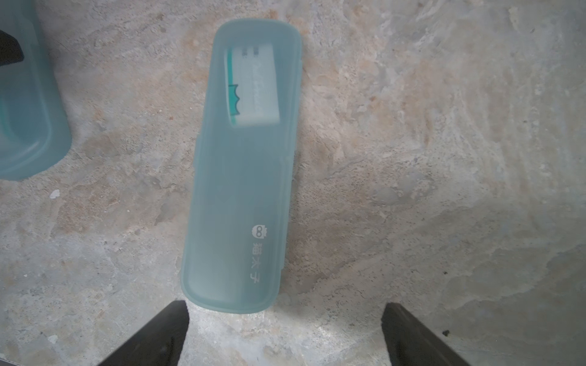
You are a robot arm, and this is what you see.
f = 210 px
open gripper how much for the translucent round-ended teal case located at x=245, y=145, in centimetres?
about 8.4 centimetres

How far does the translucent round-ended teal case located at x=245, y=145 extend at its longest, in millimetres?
about 231 millimetres

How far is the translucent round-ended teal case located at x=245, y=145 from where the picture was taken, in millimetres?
about 166 millimetres

